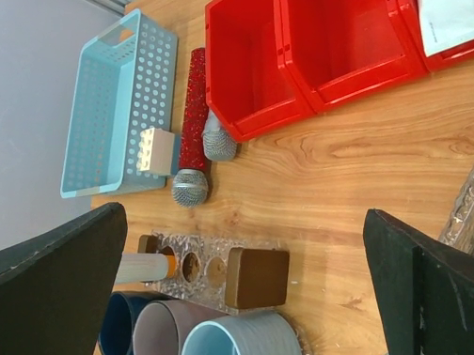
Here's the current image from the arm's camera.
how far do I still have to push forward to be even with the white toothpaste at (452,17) 21 centimetres
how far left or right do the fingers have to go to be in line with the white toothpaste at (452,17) 16 centimetres to the right
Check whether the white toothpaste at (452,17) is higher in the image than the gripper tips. yes
